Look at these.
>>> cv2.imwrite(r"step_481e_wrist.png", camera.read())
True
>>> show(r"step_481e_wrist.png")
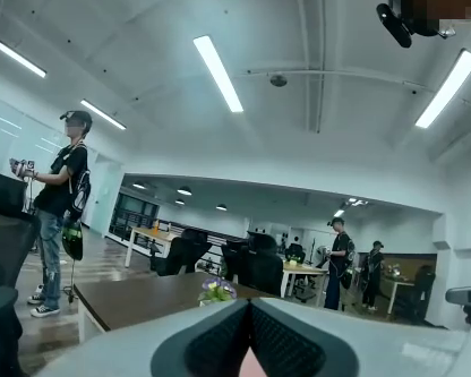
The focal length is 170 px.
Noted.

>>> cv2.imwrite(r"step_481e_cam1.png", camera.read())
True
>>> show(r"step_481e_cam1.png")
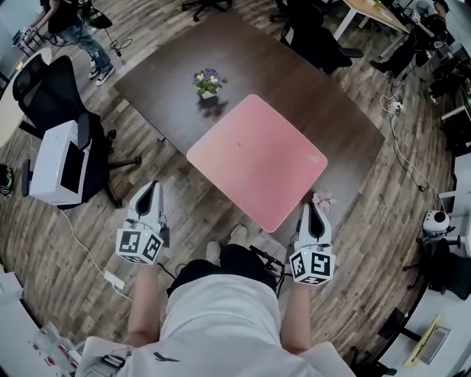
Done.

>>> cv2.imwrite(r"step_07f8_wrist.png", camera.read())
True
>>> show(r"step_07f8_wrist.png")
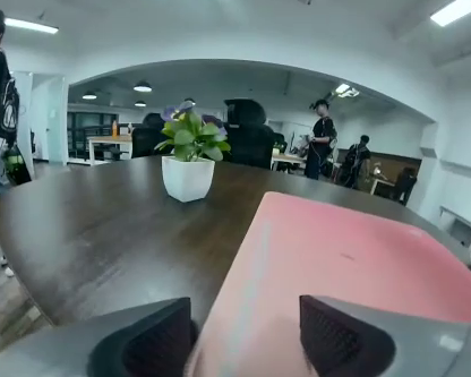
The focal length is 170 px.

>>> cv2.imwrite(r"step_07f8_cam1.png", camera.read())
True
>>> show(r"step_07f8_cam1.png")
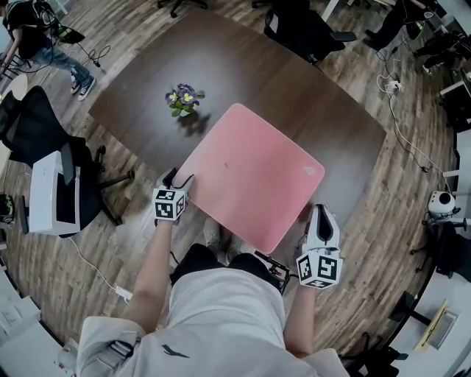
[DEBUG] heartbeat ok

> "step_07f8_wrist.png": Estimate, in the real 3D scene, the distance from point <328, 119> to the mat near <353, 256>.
That's roughly 2.62 metres.
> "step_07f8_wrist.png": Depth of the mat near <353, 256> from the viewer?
Maybe 0.17 metres.
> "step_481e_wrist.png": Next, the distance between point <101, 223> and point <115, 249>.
1.44 metres or so.
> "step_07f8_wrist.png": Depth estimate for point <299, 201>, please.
Looks like 0.36 metres.
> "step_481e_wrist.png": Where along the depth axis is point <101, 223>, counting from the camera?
That's 4.30 metres.
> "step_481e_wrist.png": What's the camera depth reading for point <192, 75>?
Around 2.82 metres.
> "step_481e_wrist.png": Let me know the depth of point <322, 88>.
The depth is 2.15 metres.
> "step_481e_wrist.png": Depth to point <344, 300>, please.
I'd estimate 2.94 metres.
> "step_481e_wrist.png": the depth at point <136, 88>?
Roughly 3.33 metres from the viewpoint.
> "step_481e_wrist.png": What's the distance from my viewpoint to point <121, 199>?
Roughly 4.84 metres.
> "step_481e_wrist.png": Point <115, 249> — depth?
Estimated at 3.49 metres.
